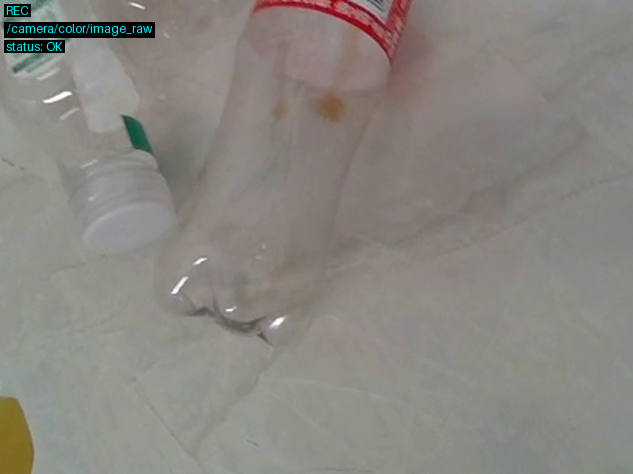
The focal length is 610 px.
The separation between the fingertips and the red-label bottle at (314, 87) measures 150 millimetres.
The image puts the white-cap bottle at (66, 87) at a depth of 258 millimetres.
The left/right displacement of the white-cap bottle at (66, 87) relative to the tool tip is 111 millimetres to the left.
